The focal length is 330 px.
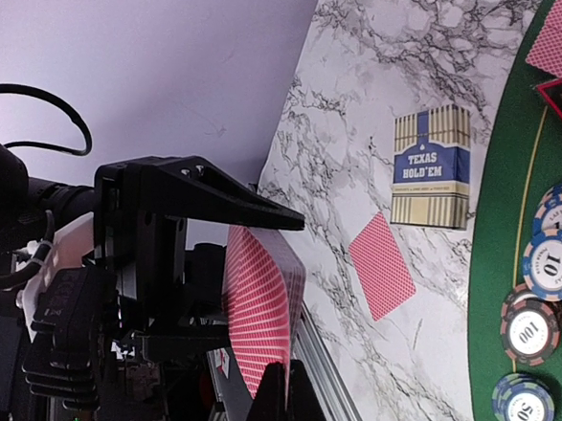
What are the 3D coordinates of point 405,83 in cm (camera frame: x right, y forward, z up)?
(11.6, 27.8, 11.8)

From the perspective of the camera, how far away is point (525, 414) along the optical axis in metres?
0.13

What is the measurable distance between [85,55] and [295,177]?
0.39 meters

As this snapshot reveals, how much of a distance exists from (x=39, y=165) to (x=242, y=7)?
1.505 feet

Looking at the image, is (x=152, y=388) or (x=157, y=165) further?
(x=152, y=388)

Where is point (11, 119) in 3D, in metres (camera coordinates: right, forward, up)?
(-0.470, 0.426, 0.158)

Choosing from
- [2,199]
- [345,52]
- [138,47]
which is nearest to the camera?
[2,199]

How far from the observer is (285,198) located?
496 millimetres

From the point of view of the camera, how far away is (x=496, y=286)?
0.18m

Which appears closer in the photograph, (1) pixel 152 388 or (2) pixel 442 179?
(2) pixel 442 179

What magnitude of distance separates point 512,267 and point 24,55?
66.0 centimetres

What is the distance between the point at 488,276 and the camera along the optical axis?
0.618ft

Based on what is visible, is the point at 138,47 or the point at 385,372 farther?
the point at 138,47

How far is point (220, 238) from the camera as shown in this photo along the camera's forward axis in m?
0.73

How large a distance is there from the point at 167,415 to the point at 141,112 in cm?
293.5

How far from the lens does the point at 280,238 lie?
142mm

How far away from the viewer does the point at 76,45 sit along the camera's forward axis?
40.4 cm

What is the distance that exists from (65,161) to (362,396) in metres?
0.59

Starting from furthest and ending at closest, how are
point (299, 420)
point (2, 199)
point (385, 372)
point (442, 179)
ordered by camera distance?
point (385, 372), point (442, 179), point (2, 199), point (299, 420)

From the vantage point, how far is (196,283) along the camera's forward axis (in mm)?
426

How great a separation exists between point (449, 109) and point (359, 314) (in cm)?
21.0

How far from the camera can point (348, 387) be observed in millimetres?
311

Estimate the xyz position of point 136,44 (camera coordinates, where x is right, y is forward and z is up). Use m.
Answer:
(-0.227, 0.440, 0.260)
